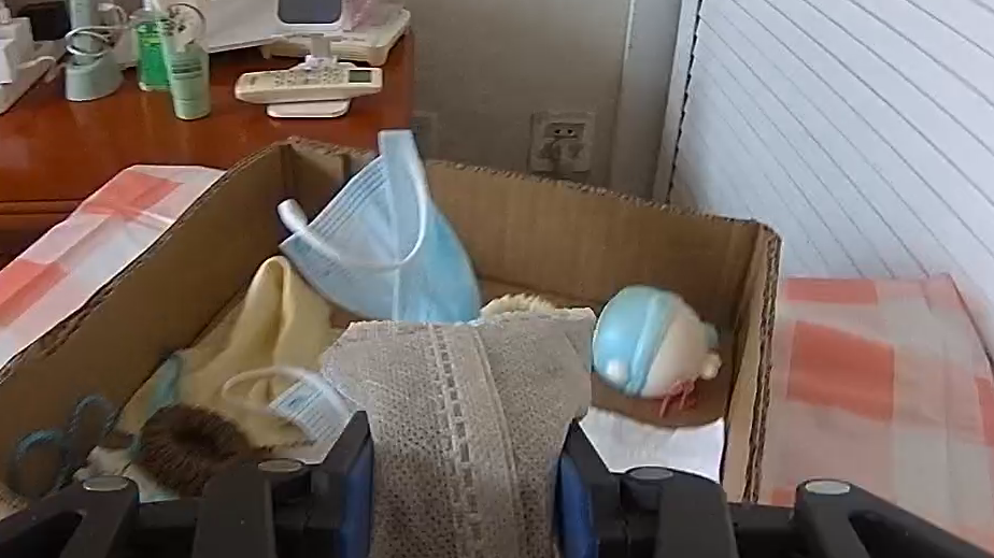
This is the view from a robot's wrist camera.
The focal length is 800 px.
Shifting the small blue toy at (653, 348) onto where the cardboard box at (563, 242) is means going, along the camera's axes, 28 mm to the left, 43 mm up and 71 mm forward.
Toward the small blue toy, the blue face mask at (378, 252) must move in the image in this vertical direction: down.
In the image, the blue face mask is, relative to the cardboard box at (563, 242), on the left.
